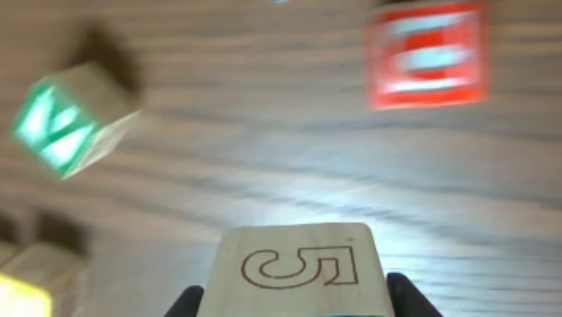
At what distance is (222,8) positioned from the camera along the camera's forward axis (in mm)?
193

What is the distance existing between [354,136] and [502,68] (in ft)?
0.190

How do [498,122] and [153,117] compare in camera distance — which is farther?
[153,117]

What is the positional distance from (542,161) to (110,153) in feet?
0.577

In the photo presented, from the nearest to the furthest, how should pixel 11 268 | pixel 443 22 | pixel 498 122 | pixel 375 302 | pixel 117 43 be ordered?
pixel 375 302
pixel 443 22
pixel 498 122
pixel 117 43
pixel 11 268

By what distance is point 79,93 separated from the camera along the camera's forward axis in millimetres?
194

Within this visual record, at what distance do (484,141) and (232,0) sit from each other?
0.107m

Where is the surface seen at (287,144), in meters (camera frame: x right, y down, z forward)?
(0.002, -0.006, 0.206)

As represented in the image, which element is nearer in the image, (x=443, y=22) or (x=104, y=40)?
(x=443, y=22)

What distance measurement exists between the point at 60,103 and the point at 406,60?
12.6 centimetres

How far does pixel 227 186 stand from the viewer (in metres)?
0.219

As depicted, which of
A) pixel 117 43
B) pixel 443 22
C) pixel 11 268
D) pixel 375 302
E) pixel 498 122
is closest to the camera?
pixel 375 302

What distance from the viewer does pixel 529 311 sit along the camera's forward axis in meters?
0.205

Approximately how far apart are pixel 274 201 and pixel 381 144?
0.051 metres

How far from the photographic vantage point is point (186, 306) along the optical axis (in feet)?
0.278

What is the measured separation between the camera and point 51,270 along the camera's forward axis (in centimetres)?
23.9

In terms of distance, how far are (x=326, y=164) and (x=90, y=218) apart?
0.118 meters

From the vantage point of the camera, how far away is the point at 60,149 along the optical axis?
0.196 metres

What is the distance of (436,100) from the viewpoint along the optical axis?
0.156 metres

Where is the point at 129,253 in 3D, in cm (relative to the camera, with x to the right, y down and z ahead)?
(-7.2, 4.4, 24.4)

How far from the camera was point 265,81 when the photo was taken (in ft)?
0.651

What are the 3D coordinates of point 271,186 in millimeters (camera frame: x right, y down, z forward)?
(-4, 12, 214)

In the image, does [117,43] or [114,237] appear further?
[114,237]
